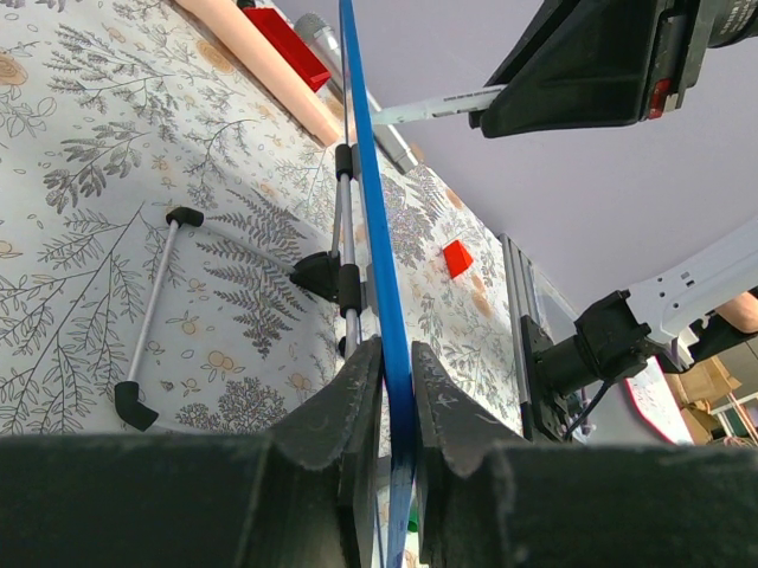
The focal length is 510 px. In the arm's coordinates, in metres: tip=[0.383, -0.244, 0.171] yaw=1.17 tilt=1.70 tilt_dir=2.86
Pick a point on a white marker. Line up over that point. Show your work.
White marker: pixel (464, 103)
Going straight down, the gripper lands at: (146, 530)
Offset right in the image ≈ 0.012 m
Offset up in the image ≈ 0.155 m
Image right, in the arm's axes = (cos(yaw), sin(yaw)) = (cos(1.17), sin(1.17)) = (0.390, 0.921)
Image up, in the arm's axes = (-sin(yaw), cos(yaw)) = (-0.921, 0.390)
Move = offset right · image right + offset up · image up = 0.012 · (0.390, 0.921) + 0.155 · (-0.921, 0.390) = (-0.138, 0.072) m
New position = tip + move = (0.383, -0.244) + (-0.138, 0.072) = (0.245, -0.172) m
Length of the move = √((-0.138)² + 0.072²) = 0.156 m
Already lined up (within 0.02 m)? 0.156 ≥ 0.02, so no
